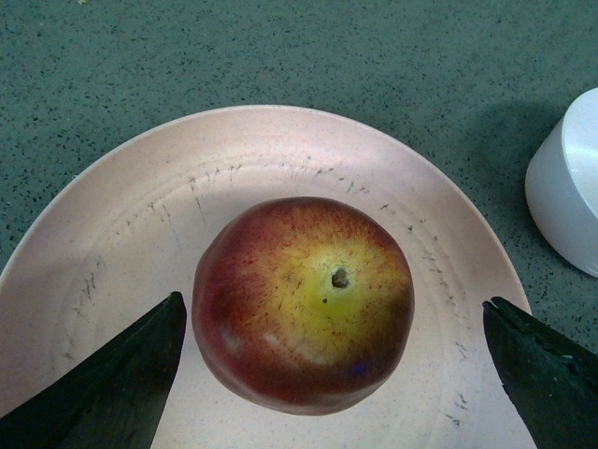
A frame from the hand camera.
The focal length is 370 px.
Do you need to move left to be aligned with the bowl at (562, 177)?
No
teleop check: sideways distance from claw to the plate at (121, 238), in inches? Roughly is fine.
left by 4
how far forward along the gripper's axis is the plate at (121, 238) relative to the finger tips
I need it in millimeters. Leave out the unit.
73
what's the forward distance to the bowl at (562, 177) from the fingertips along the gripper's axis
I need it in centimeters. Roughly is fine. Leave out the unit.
10
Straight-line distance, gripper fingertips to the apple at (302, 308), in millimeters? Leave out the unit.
8
